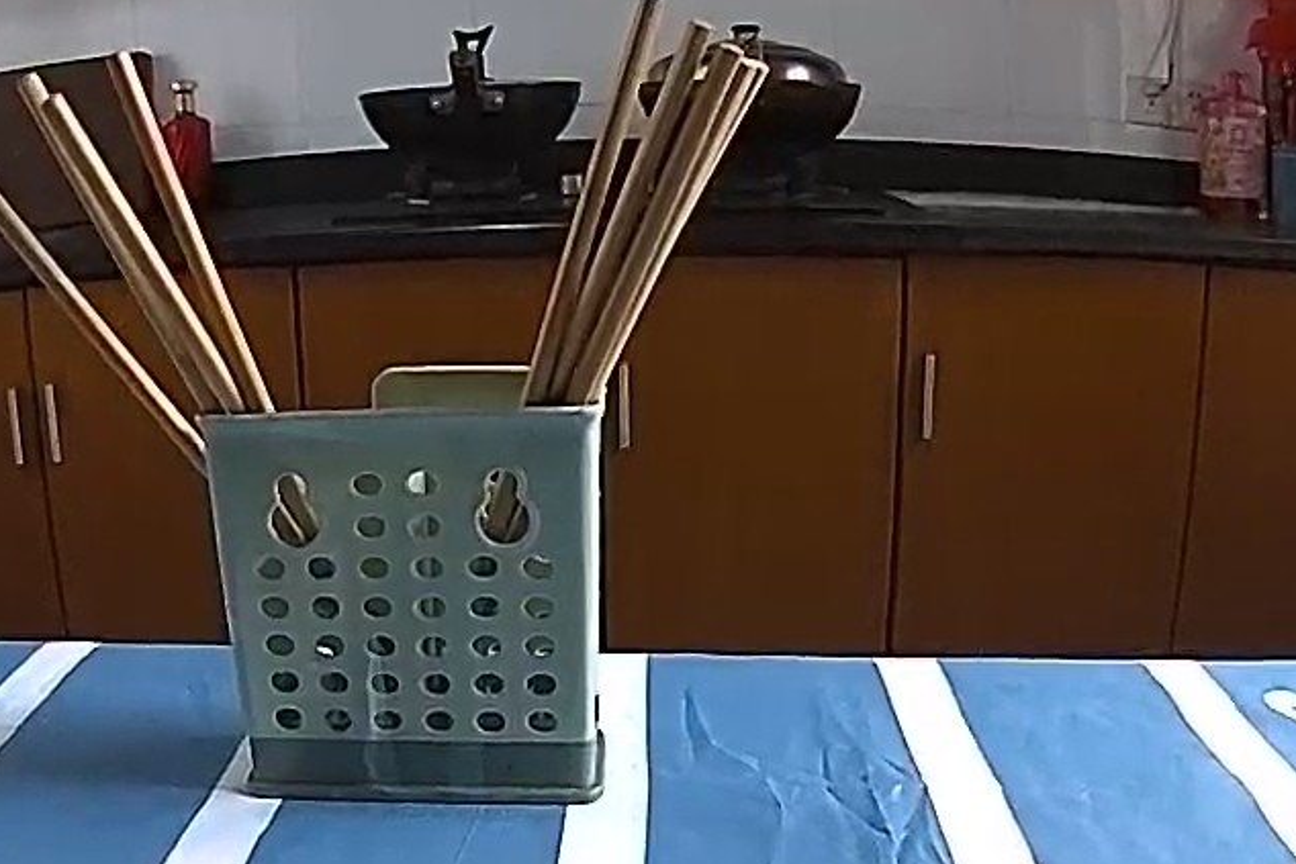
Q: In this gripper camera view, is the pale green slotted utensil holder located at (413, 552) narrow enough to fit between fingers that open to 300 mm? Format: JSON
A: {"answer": true}
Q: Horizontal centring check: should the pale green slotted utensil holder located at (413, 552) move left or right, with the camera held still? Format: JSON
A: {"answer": "right"}
